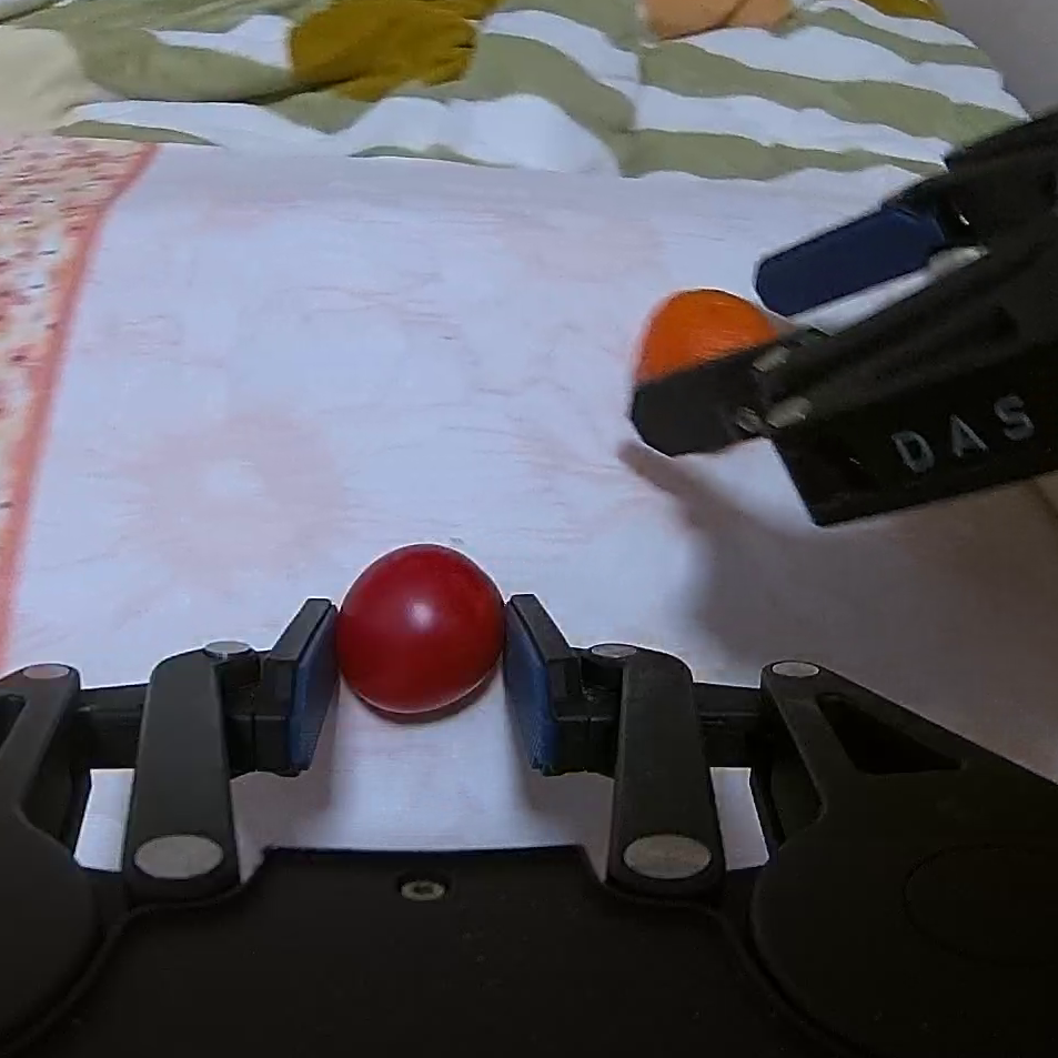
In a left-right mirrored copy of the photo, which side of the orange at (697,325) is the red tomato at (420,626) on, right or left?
Right

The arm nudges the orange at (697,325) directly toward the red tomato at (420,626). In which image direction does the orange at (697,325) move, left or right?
Left

